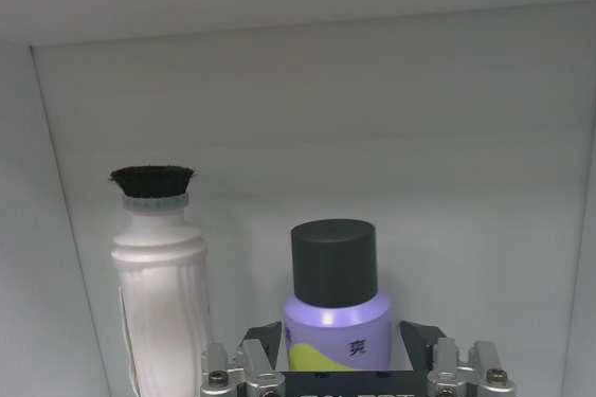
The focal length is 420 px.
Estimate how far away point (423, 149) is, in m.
0.212
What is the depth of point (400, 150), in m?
0.213
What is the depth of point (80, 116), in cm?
22.4
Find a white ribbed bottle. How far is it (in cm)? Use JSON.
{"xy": [161, 329], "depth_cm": 18.2}
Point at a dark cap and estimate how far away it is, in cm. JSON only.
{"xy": [338, 296], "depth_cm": 16.7}
